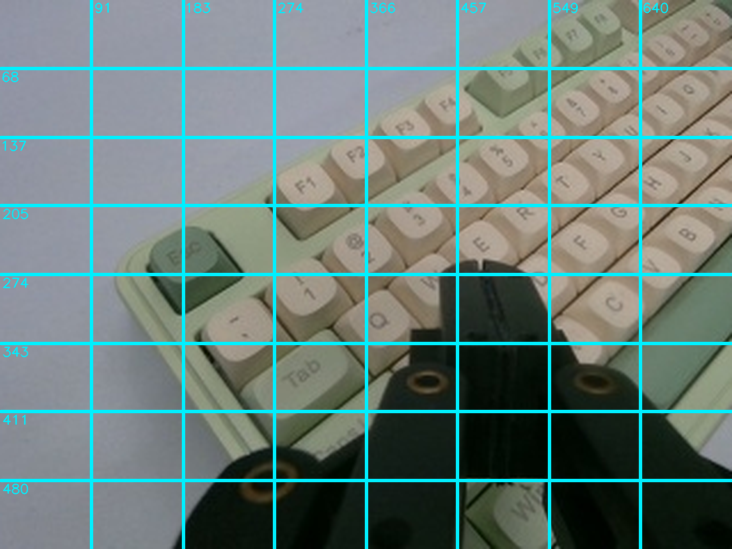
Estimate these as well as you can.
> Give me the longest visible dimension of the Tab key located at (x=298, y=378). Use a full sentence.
At its longest, the Tab key located at (x=298, y=378) measures roughly 2.6 centimetres.
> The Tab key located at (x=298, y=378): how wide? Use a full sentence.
The real-world width of the Tab key located at (x=298, y=378) is close to 1.7 centimetres.
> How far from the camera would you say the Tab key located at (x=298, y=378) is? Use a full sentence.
The Tab key located at (x=298, y=378) sits 12.0 centimetres from the camera.
